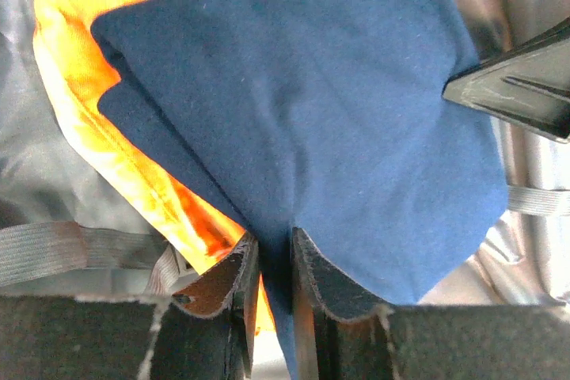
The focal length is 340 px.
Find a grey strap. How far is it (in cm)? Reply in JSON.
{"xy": [537, 202], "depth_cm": 28.6}
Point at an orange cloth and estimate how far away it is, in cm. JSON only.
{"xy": [78, 74], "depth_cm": 16.3}
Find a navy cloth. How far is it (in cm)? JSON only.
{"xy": [276, 99], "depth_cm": 17.3}
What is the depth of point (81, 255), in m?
0.162
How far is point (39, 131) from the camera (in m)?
0.172
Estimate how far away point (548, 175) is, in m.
0.281
